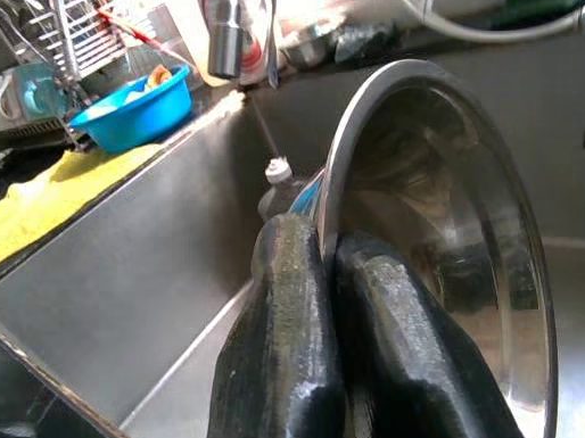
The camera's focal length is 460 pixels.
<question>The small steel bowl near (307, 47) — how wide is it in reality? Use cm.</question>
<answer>approximately 6.9 cm</answer>
